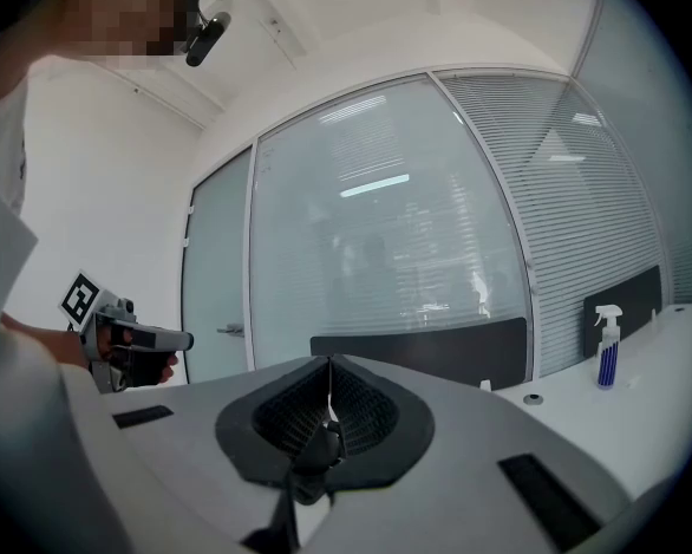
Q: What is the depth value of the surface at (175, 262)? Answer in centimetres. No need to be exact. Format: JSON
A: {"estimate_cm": 125}
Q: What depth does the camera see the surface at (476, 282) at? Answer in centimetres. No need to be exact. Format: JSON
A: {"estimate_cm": 57}
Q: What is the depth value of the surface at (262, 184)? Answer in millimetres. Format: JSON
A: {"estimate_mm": 960}
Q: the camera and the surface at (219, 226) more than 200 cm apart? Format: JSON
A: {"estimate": false}
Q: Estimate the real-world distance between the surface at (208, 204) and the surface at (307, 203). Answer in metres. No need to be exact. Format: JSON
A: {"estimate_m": 1.06}
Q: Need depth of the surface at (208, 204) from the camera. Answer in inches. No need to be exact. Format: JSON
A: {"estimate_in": 47}
